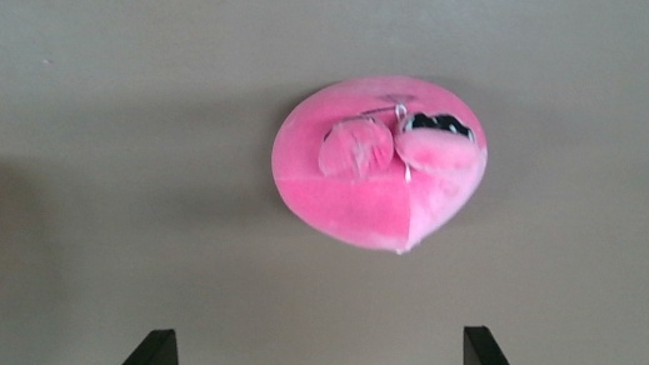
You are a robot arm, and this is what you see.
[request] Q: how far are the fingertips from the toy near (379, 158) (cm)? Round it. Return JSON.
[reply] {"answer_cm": 19}
